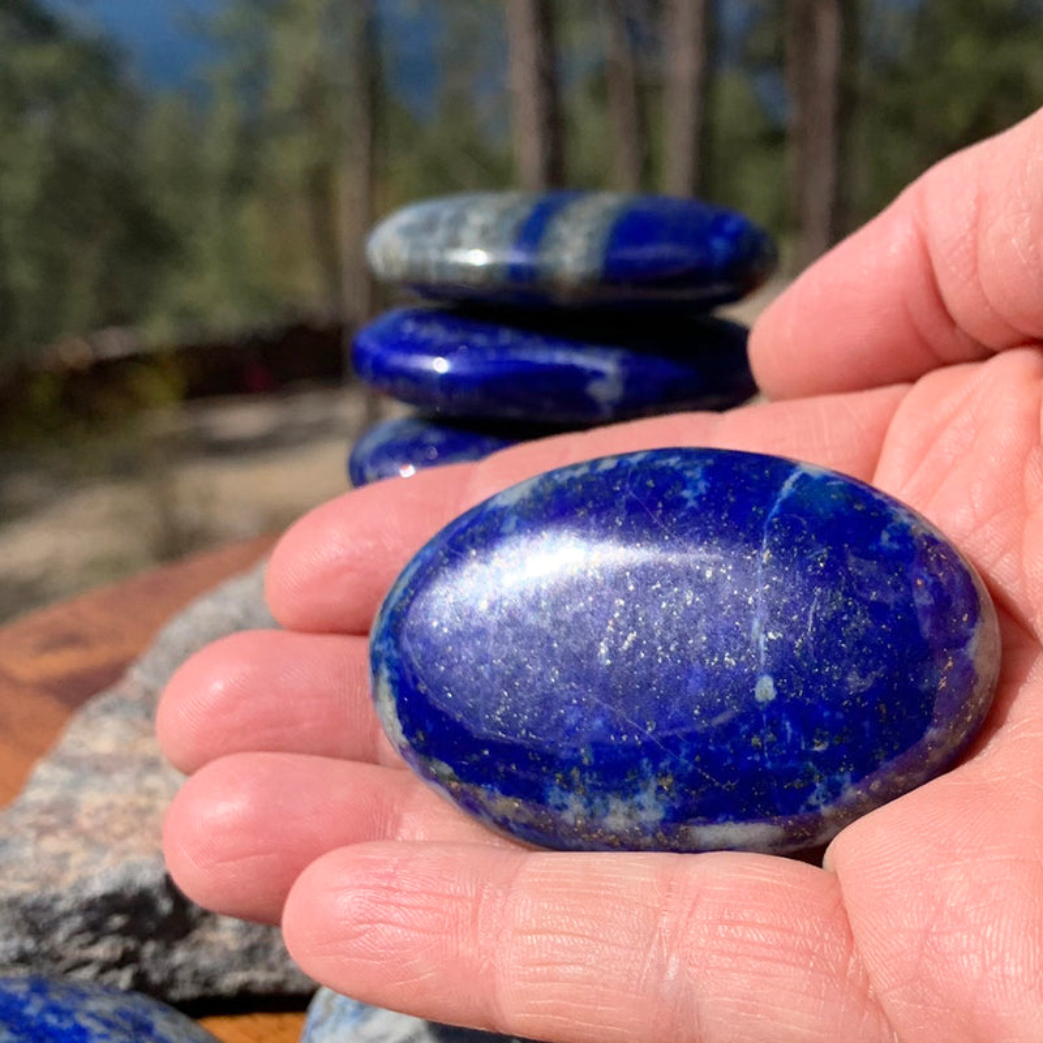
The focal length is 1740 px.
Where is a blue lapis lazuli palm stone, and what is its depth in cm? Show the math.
Pixel: (683, 652)
Opposite edges: (376, 668), (996, 642)
Span in the image = √((996 - 376)² + (668 - 642)²) = 621 px
Real span ≈ 6.8 cm
Depth = focal length · real span / span in the image = 1740 · 6.8 / 621 = 19.1 cm
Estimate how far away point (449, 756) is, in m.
0.195
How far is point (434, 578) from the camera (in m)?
0.202
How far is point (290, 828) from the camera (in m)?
0.197
